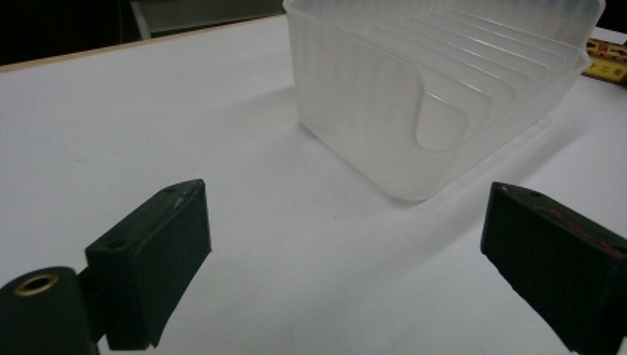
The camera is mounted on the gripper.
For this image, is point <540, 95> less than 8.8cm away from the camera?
no
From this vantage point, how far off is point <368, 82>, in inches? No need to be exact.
Roughly 7in.
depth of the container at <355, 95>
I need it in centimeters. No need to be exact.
About 19cm from the camera.
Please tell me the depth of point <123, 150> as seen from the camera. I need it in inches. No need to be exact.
9in from the camera.
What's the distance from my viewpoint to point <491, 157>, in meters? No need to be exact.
Close to 0.25m.
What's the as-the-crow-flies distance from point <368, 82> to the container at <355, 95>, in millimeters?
~16mm
